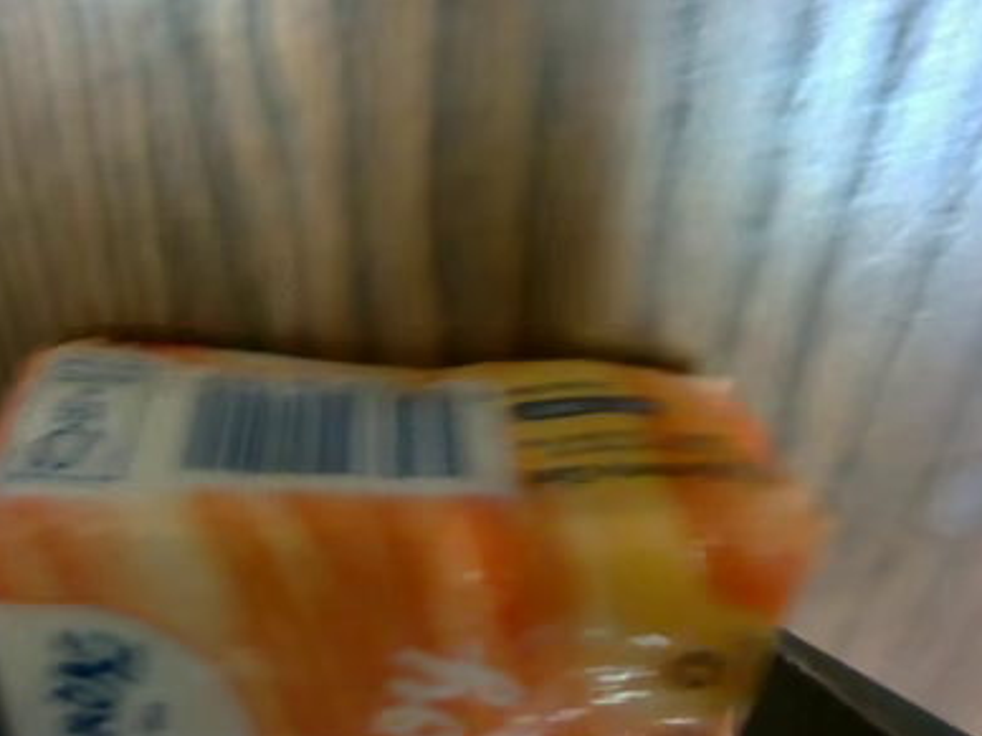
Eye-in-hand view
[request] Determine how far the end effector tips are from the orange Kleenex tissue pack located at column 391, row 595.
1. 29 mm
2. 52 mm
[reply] 1.
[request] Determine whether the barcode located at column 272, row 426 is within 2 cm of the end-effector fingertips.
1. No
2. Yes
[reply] 1.
